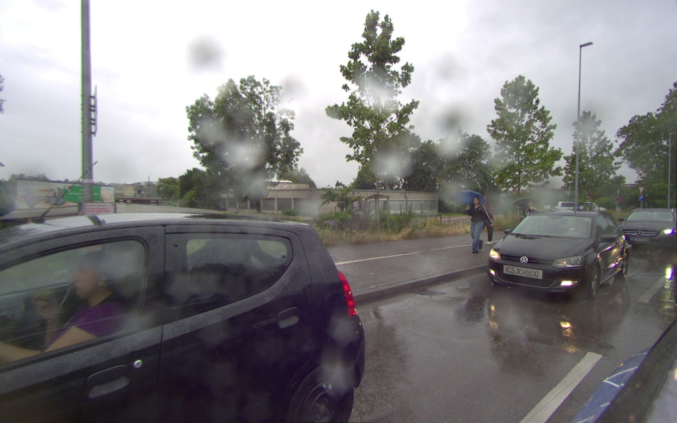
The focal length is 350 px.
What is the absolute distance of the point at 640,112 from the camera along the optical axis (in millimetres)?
48052

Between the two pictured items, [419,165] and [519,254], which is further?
[419,165]

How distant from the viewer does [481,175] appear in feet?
202

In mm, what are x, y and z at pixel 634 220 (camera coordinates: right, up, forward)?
(10767, -441, 12549)

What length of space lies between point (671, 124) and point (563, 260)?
5734cm

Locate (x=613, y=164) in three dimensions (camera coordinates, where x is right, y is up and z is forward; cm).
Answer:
(2144, 321, 2685)

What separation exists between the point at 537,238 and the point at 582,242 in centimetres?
66

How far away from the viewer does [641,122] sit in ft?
157

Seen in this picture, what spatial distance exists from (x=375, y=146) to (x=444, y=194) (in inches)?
2083

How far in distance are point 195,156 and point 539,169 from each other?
98.0 feet

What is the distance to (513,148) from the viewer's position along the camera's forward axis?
20753 mm

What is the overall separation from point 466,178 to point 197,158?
5077cm

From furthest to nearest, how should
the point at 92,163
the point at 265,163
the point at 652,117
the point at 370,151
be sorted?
the point at 652,117 → the point at 265,163 → the point at 370,151 → the point at 92,163

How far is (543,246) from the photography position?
599 cm

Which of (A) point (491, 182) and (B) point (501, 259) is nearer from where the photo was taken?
(B) point (501, 259)

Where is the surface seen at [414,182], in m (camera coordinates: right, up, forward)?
(16.88, 5.09, 73.30)

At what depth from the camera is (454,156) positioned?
64579 millimetres

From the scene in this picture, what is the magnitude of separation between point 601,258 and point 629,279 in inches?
87.5

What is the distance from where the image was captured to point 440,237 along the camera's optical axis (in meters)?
13.2

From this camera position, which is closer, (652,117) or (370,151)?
(370,151)

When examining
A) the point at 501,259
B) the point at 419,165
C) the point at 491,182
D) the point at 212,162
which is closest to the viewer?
the point at 501,259

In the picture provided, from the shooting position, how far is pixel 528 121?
20.8 meters

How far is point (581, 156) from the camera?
93.8ft
